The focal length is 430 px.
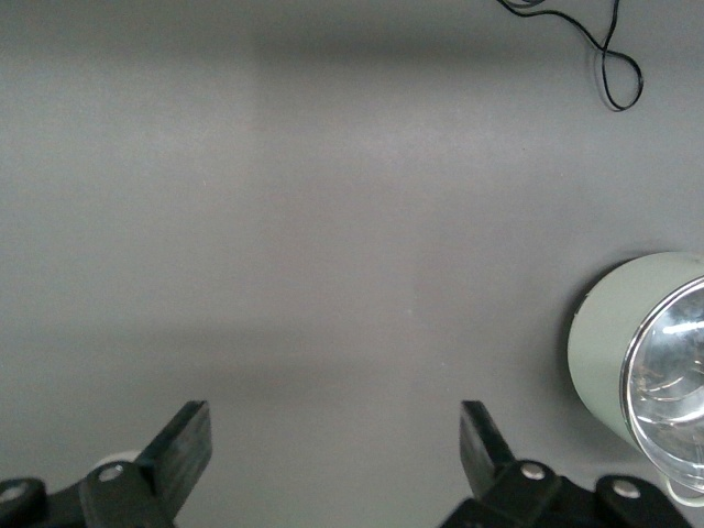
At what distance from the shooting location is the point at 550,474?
4.03 inches

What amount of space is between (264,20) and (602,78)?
423 mm

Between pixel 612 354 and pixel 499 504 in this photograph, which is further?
pixel 612 354

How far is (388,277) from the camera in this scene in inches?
21.86

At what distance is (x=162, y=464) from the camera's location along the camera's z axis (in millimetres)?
116

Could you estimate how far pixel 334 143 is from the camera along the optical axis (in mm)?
530

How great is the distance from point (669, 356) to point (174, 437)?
0.601 metres

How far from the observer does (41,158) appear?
0.525 metres

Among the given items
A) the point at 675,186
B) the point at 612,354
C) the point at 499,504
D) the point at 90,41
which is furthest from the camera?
the point at 675,186

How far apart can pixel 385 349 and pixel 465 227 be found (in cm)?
19.2

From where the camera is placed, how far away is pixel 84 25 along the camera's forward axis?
0.505 metres

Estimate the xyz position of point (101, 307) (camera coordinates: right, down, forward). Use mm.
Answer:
(-331, 55, 553)

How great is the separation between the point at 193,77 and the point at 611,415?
2.082 ft

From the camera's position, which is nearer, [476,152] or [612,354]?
[612,354]

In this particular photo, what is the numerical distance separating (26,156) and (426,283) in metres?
0.527

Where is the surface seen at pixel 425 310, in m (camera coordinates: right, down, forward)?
(0.093, 0.059, 0.562)

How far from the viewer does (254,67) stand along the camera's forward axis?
0.516 metres

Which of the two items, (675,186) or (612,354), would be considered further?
(675,186)

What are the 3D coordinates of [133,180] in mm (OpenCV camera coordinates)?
(-278, -106, 531)

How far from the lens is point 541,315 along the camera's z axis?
56.6 cm

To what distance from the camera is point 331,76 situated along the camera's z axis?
1.704 ft

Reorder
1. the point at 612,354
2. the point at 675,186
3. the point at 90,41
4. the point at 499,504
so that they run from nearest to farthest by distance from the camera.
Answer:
the point at 499,504, the point at 612,354, the point at 90,41, the point at 675,186

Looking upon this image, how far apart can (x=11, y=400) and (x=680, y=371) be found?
871mm
